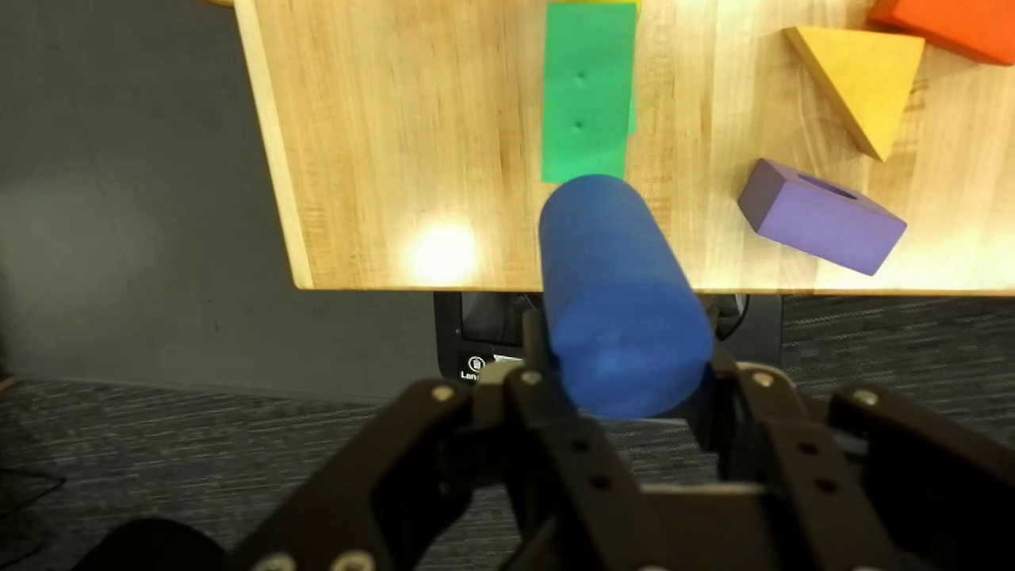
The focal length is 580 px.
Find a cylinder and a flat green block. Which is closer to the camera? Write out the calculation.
Cylinder: pixel (618, 301), depth ≈ 13.8 cm
Flat green block: pixel (589, 91), depth ≈ 24.7 cm
Compare the depths: 13.8 < 24.7
Answer: cylinder
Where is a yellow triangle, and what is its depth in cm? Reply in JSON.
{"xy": [864, 79], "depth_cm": 35.1}
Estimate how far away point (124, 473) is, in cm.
228.4
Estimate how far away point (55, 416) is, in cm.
226.8
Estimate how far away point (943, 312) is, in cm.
140.8
